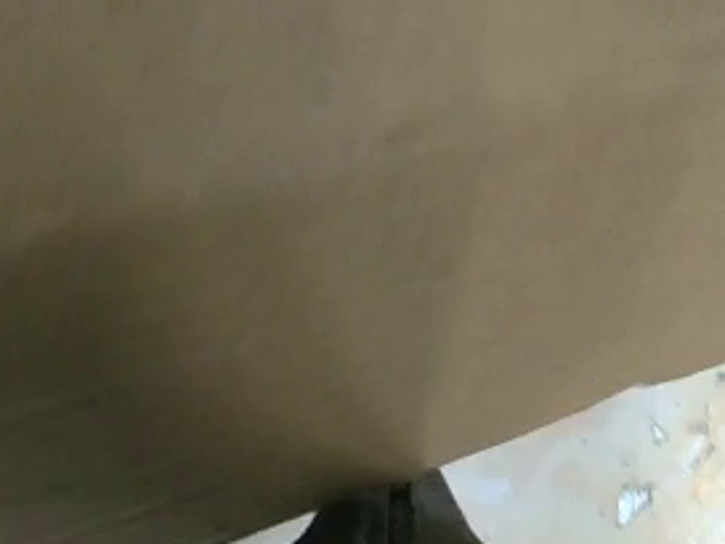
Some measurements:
If I'm looking through this camera, how far away is the point at 134,173?
about 12.2 centimeters
How far does the camera sit from the point at 187,306?
about 13.1 centimeters
Judge whether the point at 625,160 lies more than 30 centimeters away from the camera.
nope
I need the actual distance from the point at 1,333 to the point at 139,221, not the on-screen one.
about 2.2 centimeters
Which has more distance from the camera: the point at 723,200 or the point at 139,221?
the point at 723,200
Could you tell me how far apart the point at 187,306 and the point at 134,173 really are?
about 1.9 centimeters
Would you say the point at 269,70 lies more than 20 centimeters from where the camera is?
nope
